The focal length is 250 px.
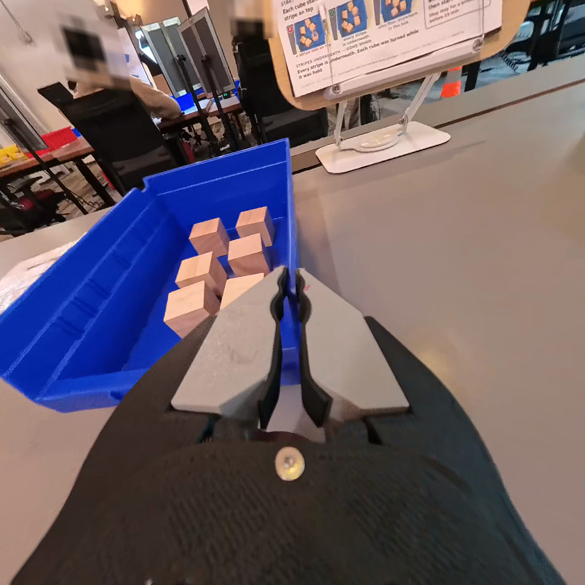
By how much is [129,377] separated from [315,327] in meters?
0.133

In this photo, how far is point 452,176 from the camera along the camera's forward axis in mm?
356

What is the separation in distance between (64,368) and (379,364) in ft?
0.755

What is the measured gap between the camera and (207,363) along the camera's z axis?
0.076 metres

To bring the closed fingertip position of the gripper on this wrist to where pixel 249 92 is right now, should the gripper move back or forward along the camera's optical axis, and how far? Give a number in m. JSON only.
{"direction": "forward", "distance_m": 1.442}

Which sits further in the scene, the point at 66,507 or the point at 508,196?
the point at 508,196

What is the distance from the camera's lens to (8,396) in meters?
0.261

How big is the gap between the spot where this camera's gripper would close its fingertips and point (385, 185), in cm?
31.2

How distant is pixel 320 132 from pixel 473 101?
1.523 m

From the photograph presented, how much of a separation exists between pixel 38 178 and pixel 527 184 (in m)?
2.866

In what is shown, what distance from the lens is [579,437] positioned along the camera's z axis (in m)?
0.137

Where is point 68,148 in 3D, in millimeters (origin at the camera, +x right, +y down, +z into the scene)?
(-1813, -1164, 1985)

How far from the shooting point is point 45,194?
206.2 cm

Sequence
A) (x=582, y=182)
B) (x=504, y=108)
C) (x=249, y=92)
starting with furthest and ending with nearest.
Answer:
(x=249, y=92) → (x=504, y=108) → (x=582, y=182)

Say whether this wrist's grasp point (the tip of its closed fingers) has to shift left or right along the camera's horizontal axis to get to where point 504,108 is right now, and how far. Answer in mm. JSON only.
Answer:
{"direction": "right", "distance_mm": 415}

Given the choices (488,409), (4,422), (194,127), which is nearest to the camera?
(488,409)

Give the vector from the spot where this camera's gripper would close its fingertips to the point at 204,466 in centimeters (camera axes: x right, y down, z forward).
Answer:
(-1.7, 4.9, -10.3)

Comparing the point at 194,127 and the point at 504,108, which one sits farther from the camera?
the point at 194,127

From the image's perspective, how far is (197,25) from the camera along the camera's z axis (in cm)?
120.7

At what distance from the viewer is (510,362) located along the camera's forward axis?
0.171 m

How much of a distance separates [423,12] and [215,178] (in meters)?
0.344

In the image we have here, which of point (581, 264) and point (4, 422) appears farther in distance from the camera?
point (4, 422)

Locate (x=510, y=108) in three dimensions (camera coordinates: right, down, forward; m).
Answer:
(0.421, -0.356, 0.474)

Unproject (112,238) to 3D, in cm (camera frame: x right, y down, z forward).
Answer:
(-19.1, -5.7, 26.0)

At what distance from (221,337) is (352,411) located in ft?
0.159

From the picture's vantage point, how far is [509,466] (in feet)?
0.445

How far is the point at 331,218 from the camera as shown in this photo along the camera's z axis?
0.354 metres
